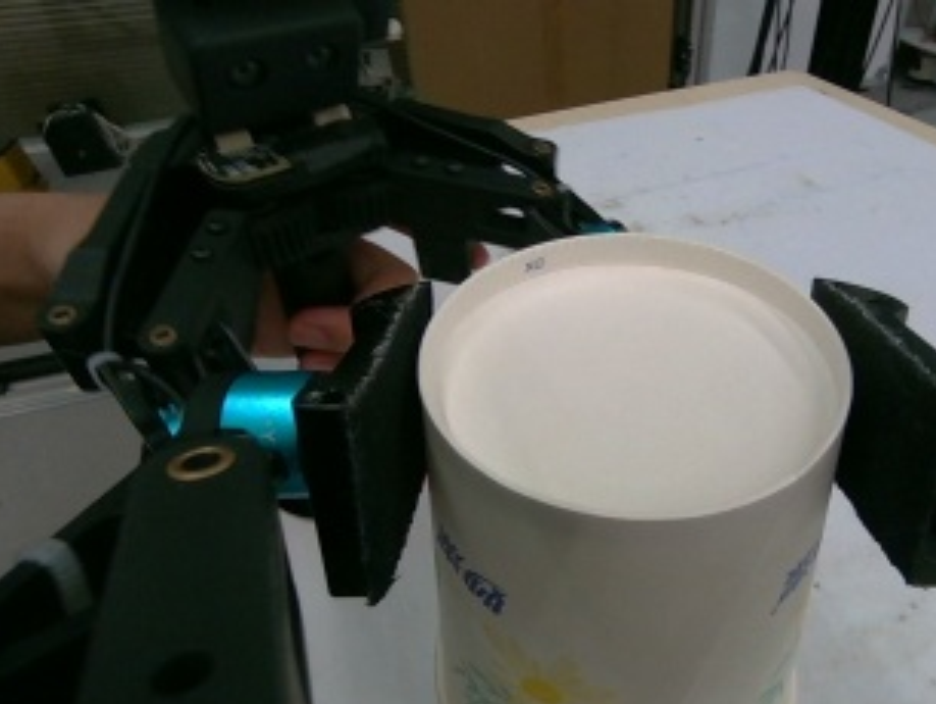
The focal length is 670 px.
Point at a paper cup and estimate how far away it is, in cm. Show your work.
Pixel: (634, 365)
Endpoints: (432, 483), (830, 483)
Span in pixels = 830 - 432 = 398 px
Real span ≈ 4.9 cm
Depth = focal length × real span / span in pixels = 670 × 4.9 / 398 = 8.2 cm
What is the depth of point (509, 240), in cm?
18.5
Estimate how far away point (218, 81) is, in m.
0.148
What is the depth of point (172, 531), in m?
0.058
